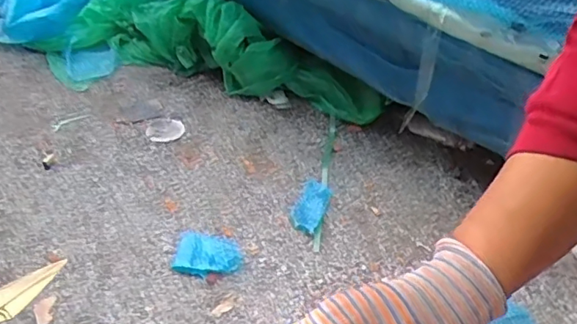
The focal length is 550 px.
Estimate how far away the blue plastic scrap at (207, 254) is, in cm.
133.7
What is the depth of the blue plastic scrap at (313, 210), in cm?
149.8
